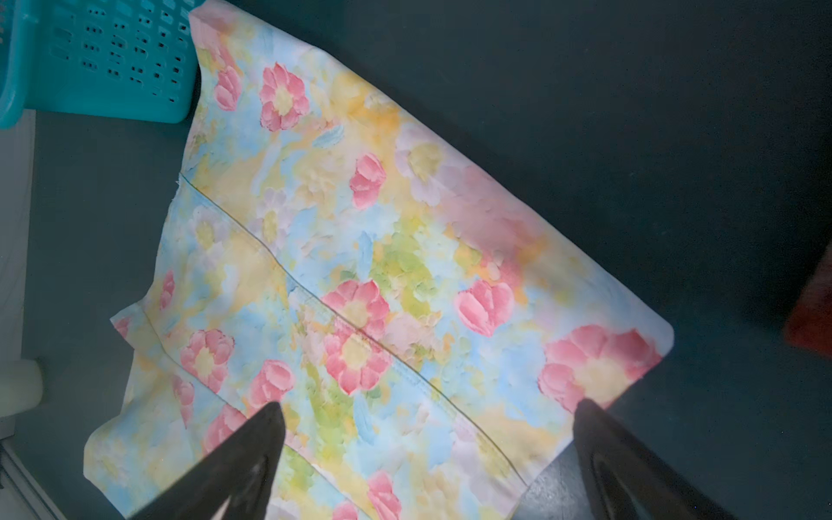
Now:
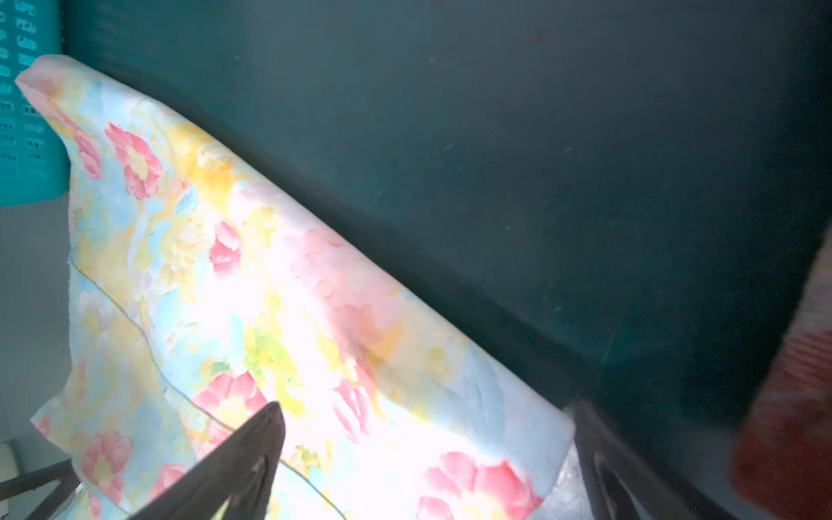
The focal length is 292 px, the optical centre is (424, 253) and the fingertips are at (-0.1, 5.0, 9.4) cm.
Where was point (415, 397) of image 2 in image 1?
[561, 284]
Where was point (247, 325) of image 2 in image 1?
[377, 242]
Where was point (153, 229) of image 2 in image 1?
[286, 156]
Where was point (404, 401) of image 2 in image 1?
[549, 287]
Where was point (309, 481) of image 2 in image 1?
[419, 373]
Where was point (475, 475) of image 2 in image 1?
[603, 343]
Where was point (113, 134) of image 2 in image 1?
[272, 73]
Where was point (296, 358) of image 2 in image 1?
[431, 266]
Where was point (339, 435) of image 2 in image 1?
[462, 329]
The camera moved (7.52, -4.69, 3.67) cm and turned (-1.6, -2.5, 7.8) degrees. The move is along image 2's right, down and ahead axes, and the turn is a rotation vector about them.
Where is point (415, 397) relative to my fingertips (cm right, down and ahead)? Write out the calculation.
Match in image 1: (561, 284)
Lens distortion: small
Without the rotation = (561, 284) rotated by (1.6, 2.5, -7.8) degrees = (579, 256)
Disparity in x = 579 - 415 = 164 px
Pixels from centre = 579 - 424 = 155 px
Depth = (focal length * move right - pixels from centre * move ahead) / disparity = (292 * 7.52 - 155 * 3.67) / 164 = (2195.84 - 568.85) / 164 = 1626.99 / 164 = 9.9 cm
Right of the camera ~ -0.3 cm
Down from the camera ~ 4.6 cm
Offset = (right, down, depth) - fingertips = (-0.3, 4.6, 9.9) - (-0.1, 5.0, 9.4) = (-0.2, -0.4, 0.5) cm
Between the fingers? maybe
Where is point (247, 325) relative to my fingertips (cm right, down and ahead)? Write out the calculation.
Match in image 1: (377, 242)
Lens distortion: small
Without the rotation = (377, 242) rotated by (1.6, 2.5, -7.8) degrees = (388, 240)
Disparity in x = 388 - 247 = 141 px
Pixels from centre = 388 - 424 = -36 px
Depth = (focal length * move right - pixels from centre * move ahead) / disparity = (292 * 7.52 - (-36) * 3.67) / 141 = (2195.84 - (-132.12)) / 141 = 2327.96 / 141 = 16.5 cm
Right of the camera ~ -10.1 cm
Down from the camera ~ 3.8 cm
Offset = (right, down, depth) - fingertips = (-10.1, 3.8, 16.5) - (-0.1, 5.0, 9.4) = (-10.0, -1.2, 7.1) cm
Between the fingers? no
